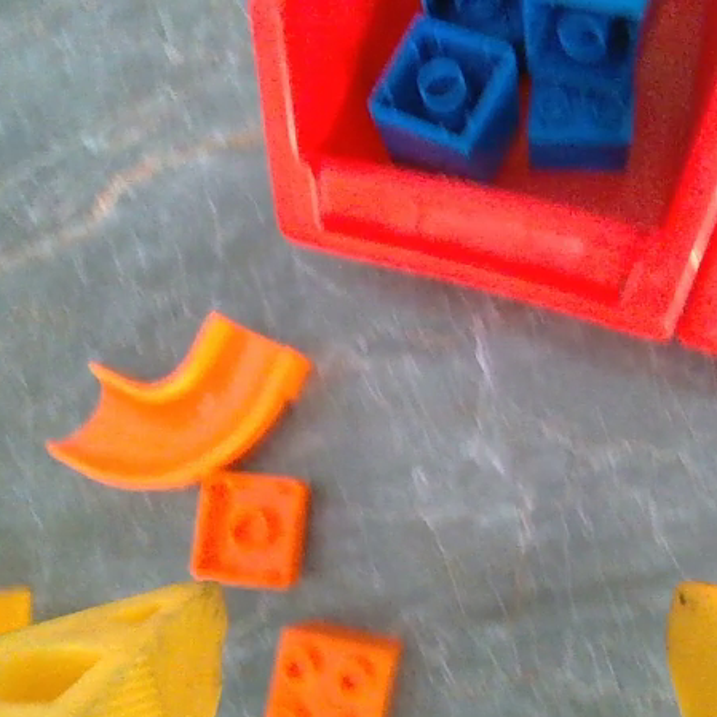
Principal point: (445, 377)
Operator: Relative to the gripper's fingertips, what are the x, y and z of the blue bricks? Camera axes x right, y down, z forward; units metres.
Robot: (0.002, -0.119, 0.086)
Operator: Give me the position of the orange arch, taking the gripper's closed fingertip point as the reference, in metres along the camera axes (x right, y down, z forward).
Robot: (-0.085, -0.025, 0.109)
